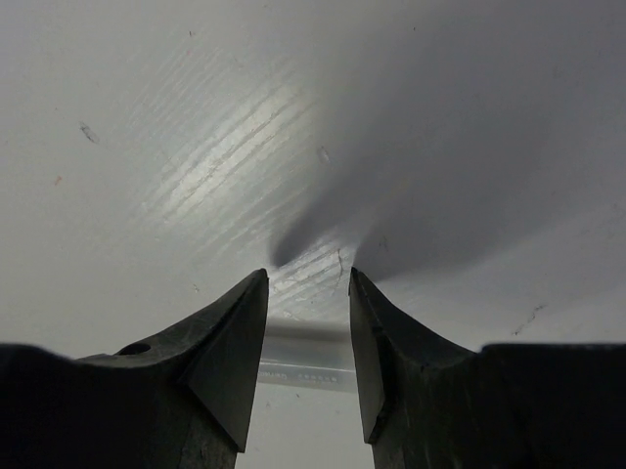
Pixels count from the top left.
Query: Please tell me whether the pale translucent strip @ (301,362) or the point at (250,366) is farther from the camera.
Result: the pale translucent strip @ (301,362)
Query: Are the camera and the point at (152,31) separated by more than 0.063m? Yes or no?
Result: yes
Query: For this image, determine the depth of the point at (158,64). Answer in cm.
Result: I'd say 12.5cm.
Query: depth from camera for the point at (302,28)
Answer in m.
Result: It's 0.112m away.
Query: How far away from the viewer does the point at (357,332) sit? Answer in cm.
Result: I'd say 11.9cm.
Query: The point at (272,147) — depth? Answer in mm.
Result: 132mm, roughly.
